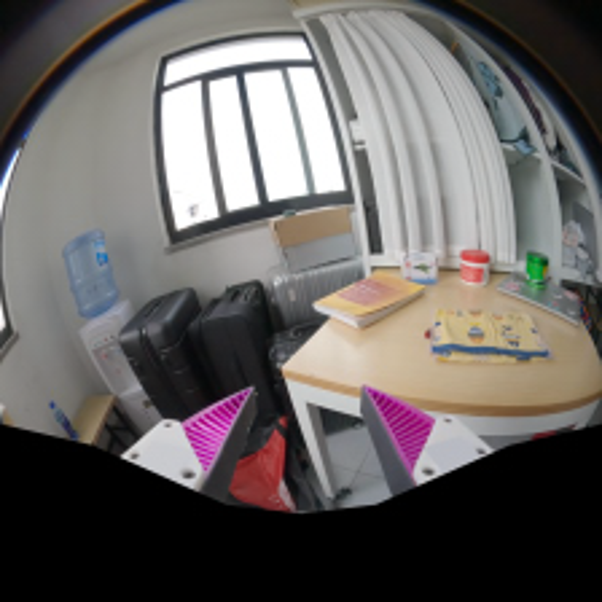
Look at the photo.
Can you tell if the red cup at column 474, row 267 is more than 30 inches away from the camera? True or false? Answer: False
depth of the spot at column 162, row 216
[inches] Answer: 40.8
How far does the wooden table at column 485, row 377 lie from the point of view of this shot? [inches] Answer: 9.7
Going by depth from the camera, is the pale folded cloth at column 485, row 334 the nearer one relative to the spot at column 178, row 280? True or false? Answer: True
